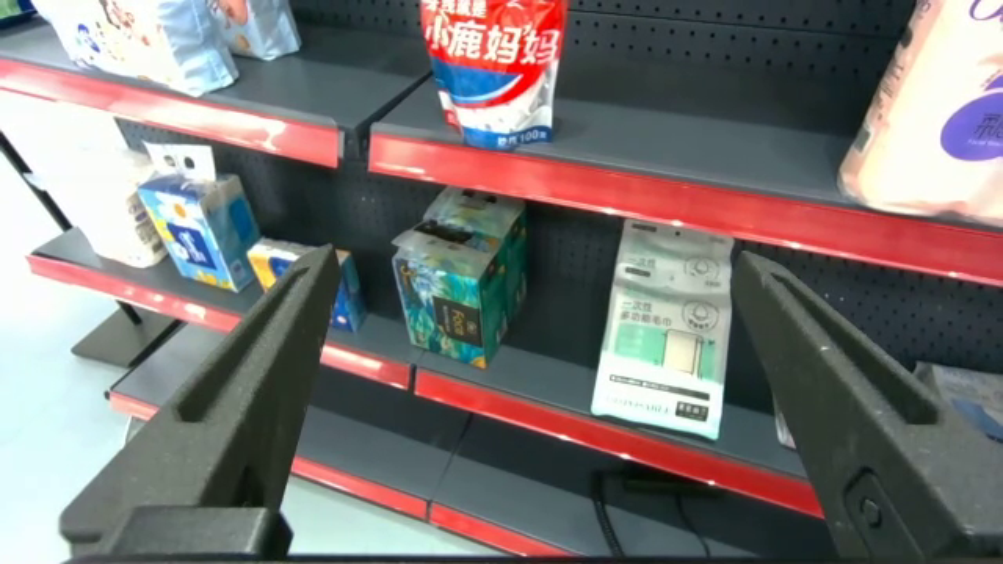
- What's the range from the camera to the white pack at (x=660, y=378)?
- Judging by eye, the white pack at (x=660, y=378) is 27.4 inches from the camera.
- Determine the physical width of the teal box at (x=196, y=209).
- The breadth of the teal box at (x=196, y=209) is about 6.1 inches.
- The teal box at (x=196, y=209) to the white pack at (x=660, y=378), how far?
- The estimated distance from the white pack at (x=660, y=378) to the teal box at (x=196, y=209) is 28.4 inches.
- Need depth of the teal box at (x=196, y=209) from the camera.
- From where the picture was taken, the teal box at (x=196, y=209) is about 30.2 inches away.
